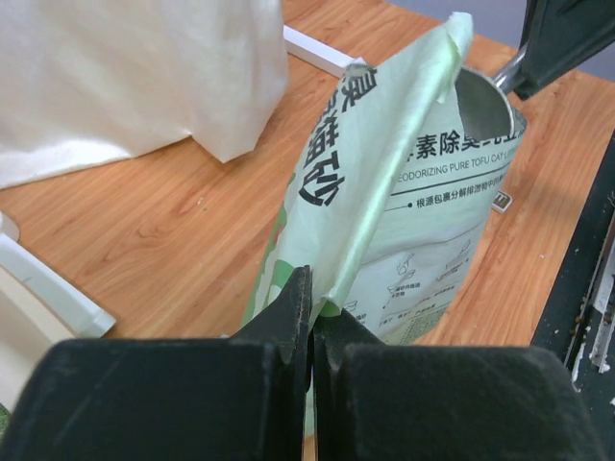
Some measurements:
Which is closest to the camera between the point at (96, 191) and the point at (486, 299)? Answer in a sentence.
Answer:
The point at (486, 299) is closer to the camera.
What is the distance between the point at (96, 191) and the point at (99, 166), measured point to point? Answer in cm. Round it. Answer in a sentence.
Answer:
My estimate is 4 cm.
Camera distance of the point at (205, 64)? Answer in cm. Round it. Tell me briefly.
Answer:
Around 31 cm.
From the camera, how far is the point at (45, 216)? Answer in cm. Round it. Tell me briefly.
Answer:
Around 40 cm.
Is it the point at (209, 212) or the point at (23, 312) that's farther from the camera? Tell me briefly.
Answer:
the point at (209, 212)
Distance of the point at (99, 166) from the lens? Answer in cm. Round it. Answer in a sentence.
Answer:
The point at (99, 166) sits about 44 cm away.
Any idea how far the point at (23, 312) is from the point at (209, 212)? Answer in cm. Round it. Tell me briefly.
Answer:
About 19 cm, straight-line.
